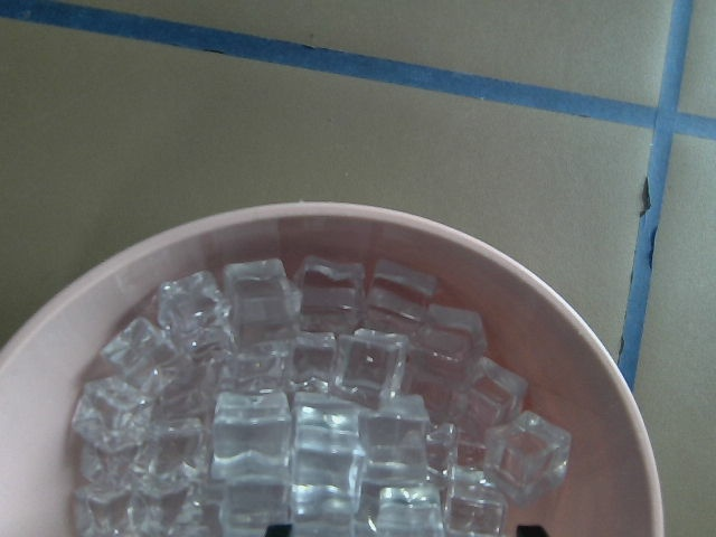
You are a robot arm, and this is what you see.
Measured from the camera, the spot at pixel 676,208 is 25 centimetres away.
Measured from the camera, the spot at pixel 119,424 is 18 centimetres away.
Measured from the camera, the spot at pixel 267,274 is 18 centimetres away.
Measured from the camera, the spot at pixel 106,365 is 17 centimetres away.
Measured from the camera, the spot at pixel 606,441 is 16 centimetres away.
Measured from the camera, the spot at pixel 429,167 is 24 centimetres away.
